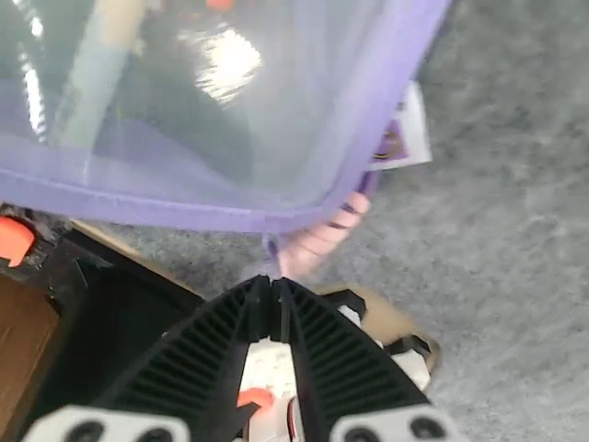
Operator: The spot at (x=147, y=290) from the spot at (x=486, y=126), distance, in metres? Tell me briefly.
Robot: Approximately 0.152 m.
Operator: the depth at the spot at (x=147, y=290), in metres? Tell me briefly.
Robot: 0.182 m or so.
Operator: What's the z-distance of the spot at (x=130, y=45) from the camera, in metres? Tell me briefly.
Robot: I'd say 0.129 m.
